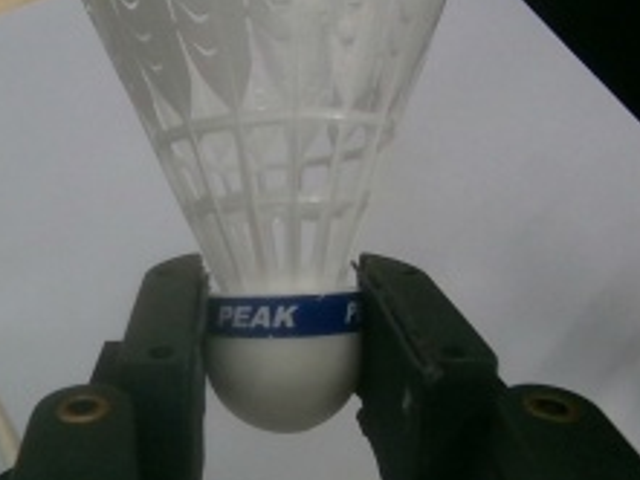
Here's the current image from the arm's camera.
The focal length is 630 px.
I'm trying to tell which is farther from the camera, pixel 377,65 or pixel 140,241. My answer is pixel 140,241.
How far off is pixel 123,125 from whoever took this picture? The depth is 375 mm.
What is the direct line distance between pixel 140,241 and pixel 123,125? About 77 mm, straight-line.
